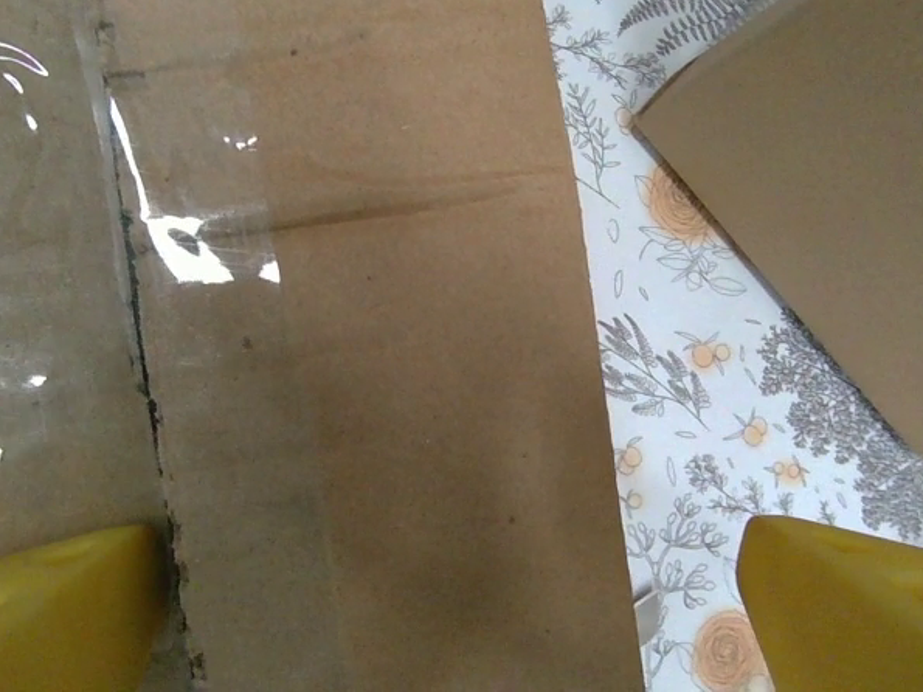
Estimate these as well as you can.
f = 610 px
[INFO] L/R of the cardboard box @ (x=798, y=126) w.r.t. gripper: right
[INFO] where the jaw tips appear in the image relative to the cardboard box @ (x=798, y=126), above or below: below
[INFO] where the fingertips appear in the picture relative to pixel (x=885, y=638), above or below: above
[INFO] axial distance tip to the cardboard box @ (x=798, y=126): 15.6 cm
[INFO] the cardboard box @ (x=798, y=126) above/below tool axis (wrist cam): up: 4.3 cm
